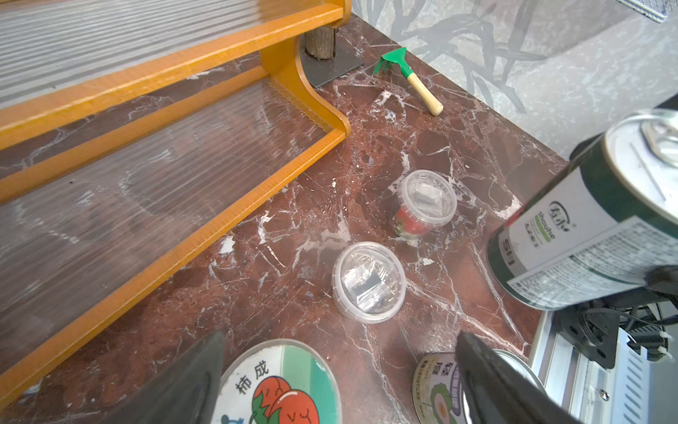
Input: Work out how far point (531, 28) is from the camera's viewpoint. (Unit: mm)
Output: 461 mm
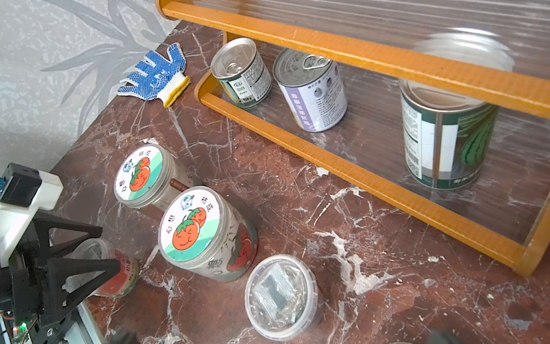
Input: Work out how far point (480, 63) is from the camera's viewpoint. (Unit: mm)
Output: 209 mm
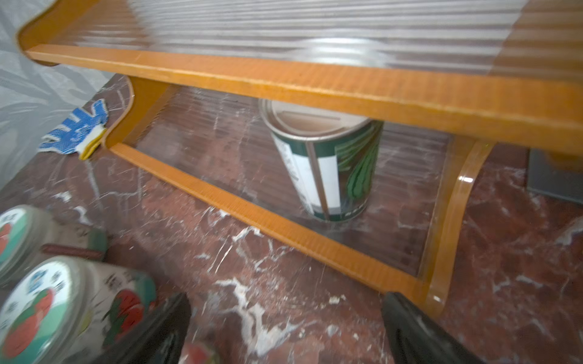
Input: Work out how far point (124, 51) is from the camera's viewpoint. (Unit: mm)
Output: 164 mm
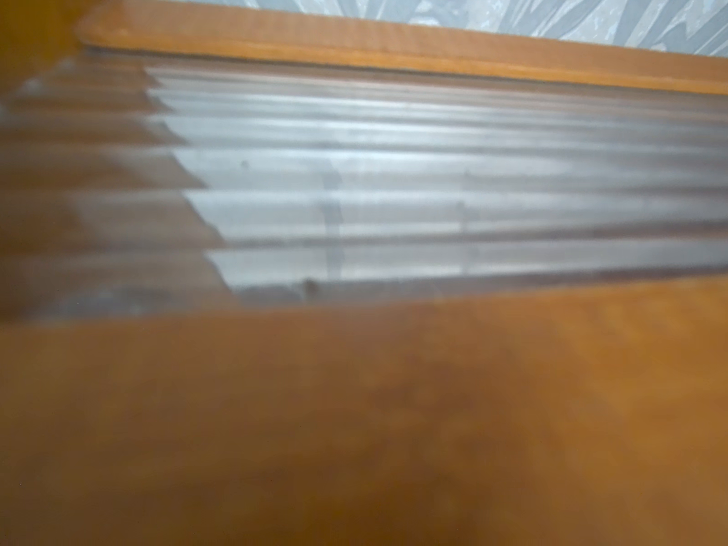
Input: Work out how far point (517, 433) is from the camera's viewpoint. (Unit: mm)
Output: 18 mm
